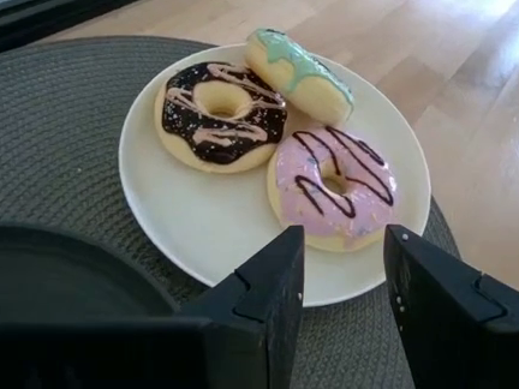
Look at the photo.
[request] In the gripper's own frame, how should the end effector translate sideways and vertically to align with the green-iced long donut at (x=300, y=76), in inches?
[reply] Left by 0.6 inches, up by 1.3 inches
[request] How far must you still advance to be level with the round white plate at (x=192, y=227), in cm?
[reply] 9.4 centimeters
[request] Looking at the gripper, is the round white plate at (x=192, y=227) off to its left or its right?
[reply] Left
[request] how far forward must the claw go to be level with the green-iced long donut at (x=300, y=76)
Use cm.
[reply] 13.3 centimeters
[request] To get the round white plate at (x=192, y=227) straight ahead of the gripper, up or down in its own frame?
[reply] Down
